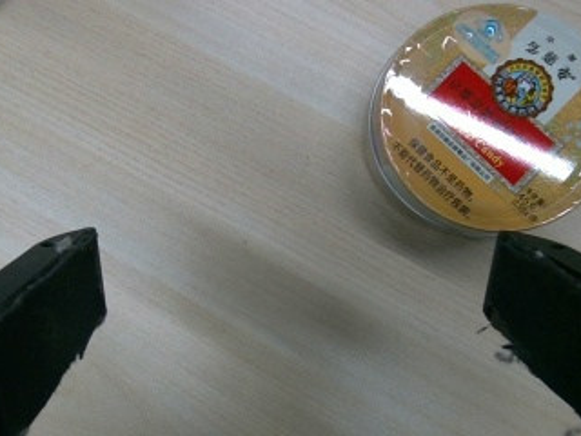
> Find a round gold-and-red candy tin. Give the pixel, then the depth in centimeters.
x=494, y=113, 12.3 cm
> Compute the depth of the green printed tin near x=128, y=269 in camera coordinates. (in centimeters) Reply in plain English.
I can't spot any green printed tin.
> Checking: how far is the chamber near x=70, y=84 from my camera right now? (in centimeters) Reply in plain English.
I can't spot any chamber.
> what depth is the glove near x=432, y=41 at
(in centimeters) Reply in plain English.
This image doesn't seem to have a glove in it.
